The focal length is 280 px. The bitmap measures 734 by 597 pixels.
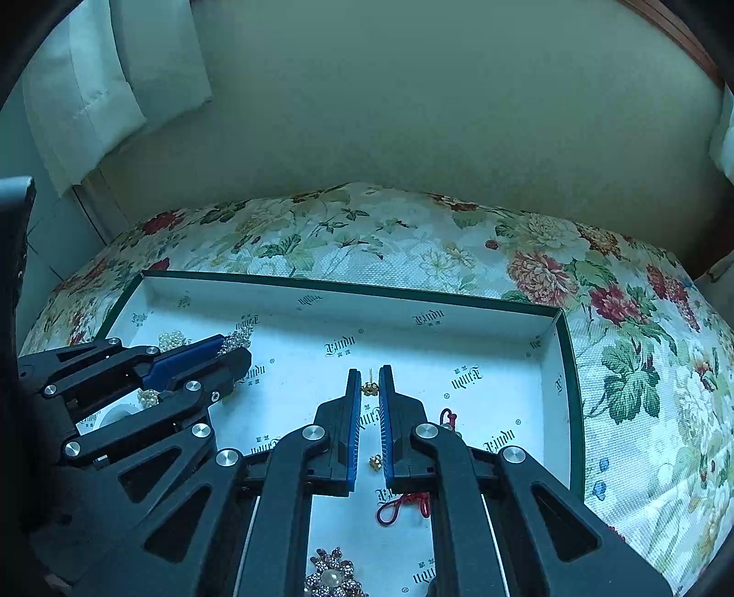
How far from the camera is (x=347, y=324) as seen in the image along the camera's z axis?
0.17 meters

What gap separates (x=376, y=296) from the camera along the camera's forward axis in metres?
0.16

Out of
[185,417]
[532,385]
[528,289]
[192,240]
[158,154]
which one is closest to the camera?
[185,417]

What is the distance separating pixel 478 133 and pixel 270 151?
27.7 centimetres

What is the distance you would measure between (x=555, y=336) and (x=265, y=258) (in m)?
0.23

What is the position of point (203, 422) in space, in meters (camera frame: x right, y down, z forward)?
(-0.067, 0.046, 0.092)

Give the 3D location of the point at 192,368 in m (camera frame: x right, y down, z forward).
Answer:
(-0.084, 0.029, 0.113)

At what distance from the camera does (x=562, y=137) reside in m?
0.25

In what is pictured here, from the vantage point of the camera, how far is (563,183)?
0.29m

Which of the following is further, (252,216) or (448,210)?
(252,216)

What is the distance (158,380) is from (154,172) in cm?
48.7

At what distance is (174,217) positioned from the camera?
0.36 meters

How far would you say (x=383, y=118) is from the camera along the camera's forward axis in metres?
0.29

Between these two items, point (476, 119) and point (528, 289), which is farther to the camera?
point (476, 119)

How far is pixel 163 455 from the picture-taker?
6.2cm

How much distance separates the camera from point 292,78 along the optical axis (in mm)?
252

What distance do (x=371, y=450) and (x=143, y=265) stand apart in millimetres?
375

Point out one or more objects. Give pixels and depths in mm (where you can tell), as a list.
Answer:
- red tassel [424,501]
- small gold stud earring [369,388]: 152 mm
- flowered cloth [620,368]
- white bangle [115,413]
- tray floor [459,349]: 160 mm
- pearl brooch [333,574]
